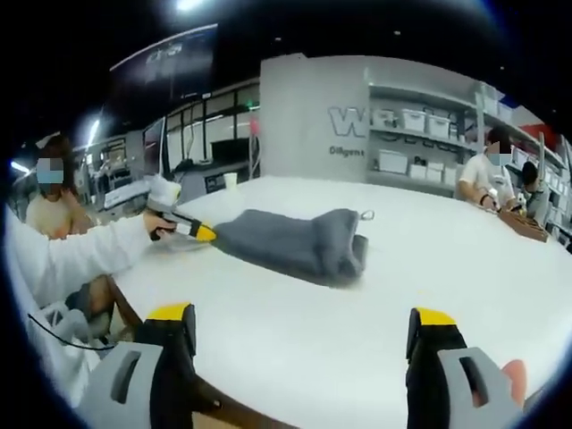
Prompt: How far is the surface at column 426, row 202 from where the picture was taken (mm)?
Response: about 805mm

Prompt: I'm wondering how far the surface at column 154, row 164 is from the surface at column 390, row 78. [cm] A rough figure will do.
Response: about 305cm

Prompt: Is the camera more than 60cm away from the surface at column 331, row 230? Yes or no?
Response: no

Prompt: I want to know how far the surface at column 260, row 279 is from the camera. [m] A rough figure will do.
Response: about 0.32m

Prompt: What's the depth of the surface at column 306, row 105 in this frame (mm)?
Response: about 2491mm

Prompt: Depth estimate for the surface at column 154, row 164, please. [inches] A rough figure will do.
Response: about 22in

